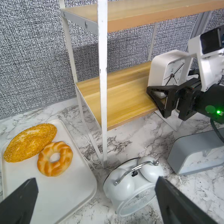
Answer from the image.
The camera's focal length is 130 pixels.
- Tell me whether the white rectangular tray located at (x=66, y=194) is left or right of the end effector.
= left
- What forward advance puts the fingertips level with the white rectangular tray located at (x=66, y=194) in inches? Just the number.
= 5.4
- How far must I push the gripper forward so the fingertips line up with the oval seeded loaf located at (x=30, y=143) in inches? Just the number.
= 9.4
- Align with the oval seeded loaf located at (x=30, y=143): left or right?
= left
